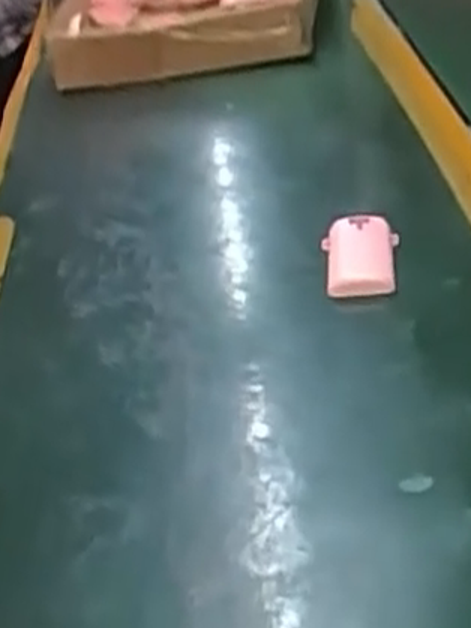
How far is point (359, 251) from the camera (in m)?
0.703
